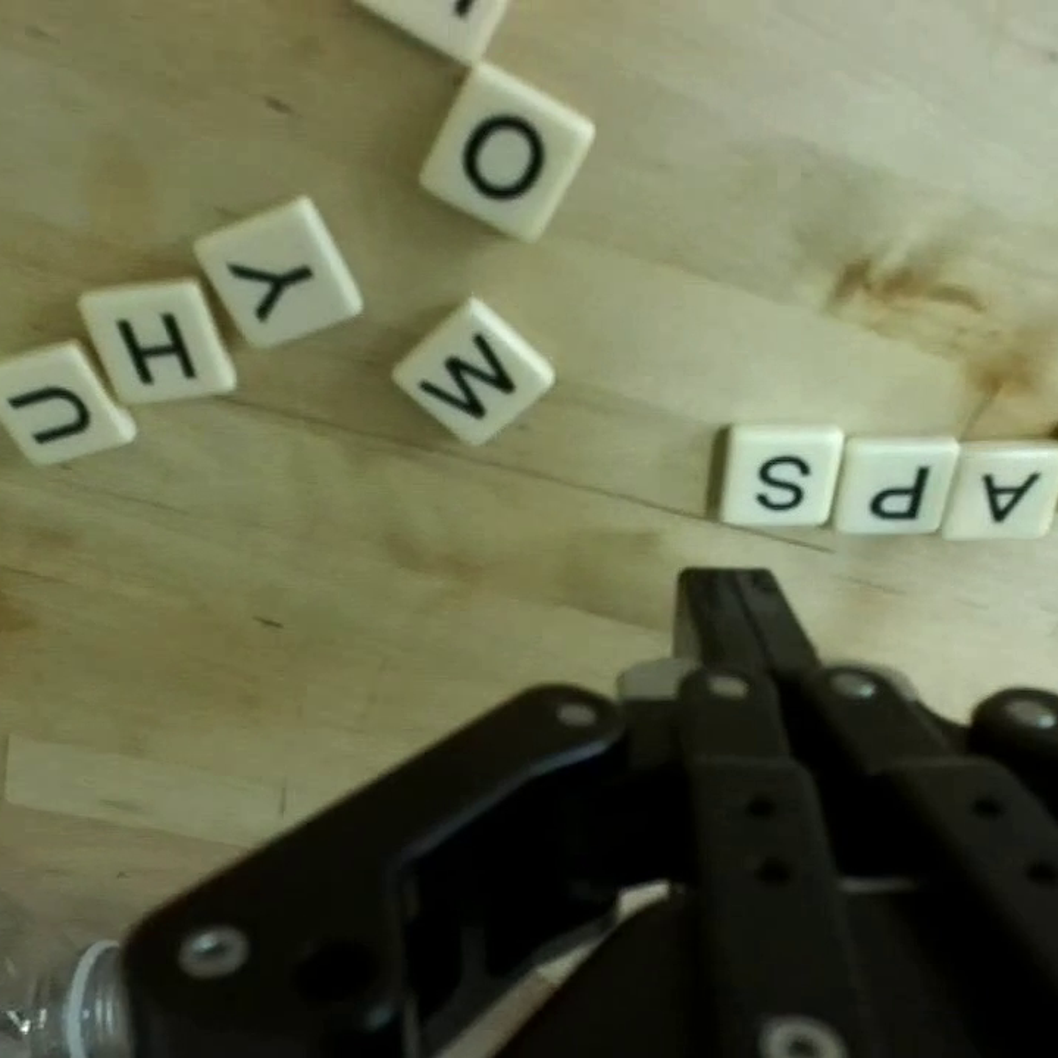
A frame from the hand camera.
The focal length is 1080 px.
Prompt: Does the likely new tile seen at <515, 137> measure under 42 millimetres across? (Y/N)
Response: Y

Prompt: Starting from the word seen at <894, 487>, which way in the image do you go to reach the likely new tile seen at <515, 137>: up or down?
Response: up

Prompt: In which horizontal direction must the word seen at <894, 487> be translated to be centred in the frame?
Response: left

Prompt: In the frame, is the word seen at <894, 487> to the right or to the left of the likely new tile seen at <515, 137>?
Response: right

